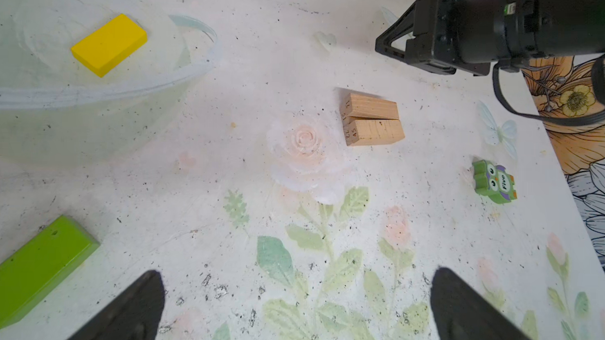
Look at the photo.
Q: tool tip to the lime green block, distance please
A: My estimate: 20.0cm.
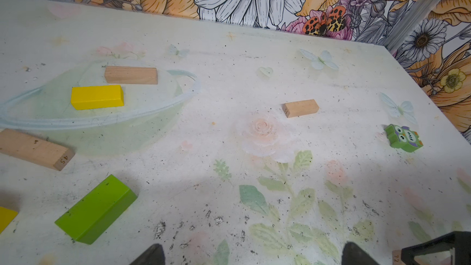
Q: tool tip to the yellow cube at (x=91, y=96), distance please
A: My estimate: 32.2cm.
